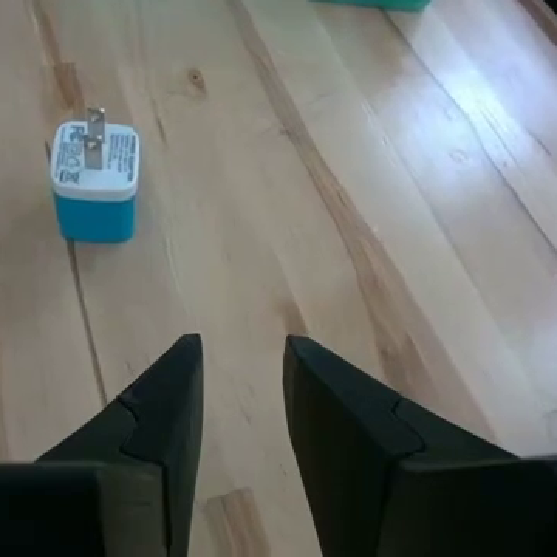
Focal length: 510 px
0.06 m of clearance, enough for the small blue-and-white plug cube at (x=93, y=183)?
yes

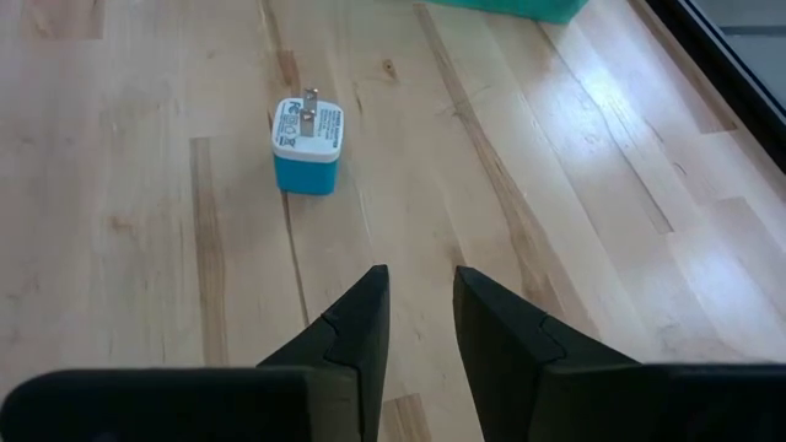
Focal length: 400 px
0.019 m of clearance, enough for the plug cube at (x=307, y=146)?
no

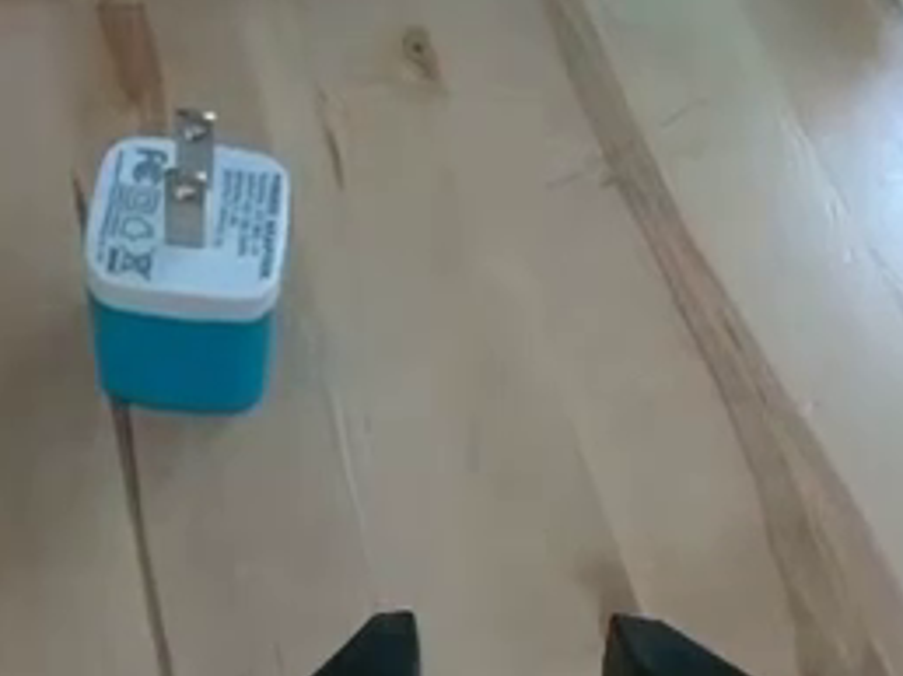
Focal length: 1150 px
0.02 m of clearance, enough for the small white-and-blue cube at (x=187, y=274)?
no

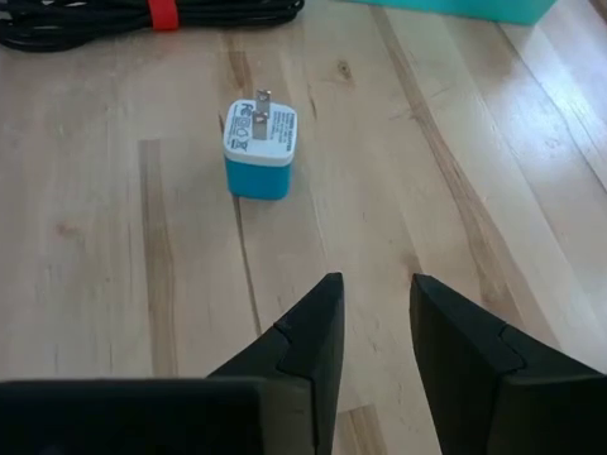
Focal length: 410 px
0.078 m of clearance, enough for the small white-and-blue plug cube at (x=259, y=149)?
yes

